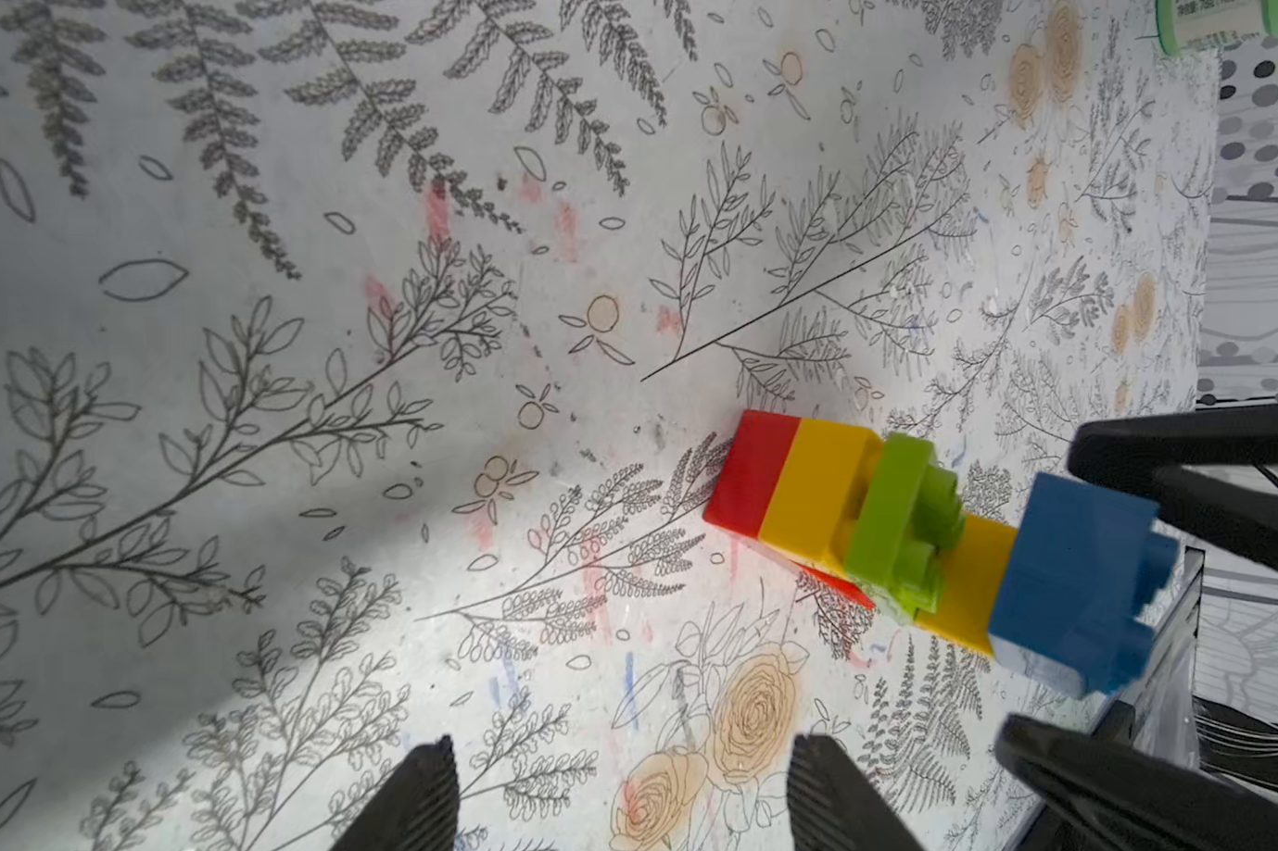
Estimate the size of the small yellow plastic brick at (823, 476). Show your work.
True size ~ 3.2 cm
Opposite edges: (800, 561), (839, 423)
Size in pixels = sqrt((839 - 800)**2 + (561 - 423)**2) = 143 px
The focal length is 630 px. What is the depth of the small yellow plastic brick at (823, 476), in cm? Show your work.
Depth = focal length * true size / size in pixels = 630 * 3.2 / 143 = 14.1 cm
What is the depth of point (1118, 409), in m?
0.368
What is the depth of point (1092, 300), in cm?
32.3
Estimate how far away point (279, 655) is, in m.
0.109
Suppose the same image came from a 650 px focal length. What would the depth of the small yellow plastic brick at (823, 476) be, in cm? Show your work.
Depth = focal length * true size / size in pixels = 650 * 3.2 / 143 = 14.5 cm
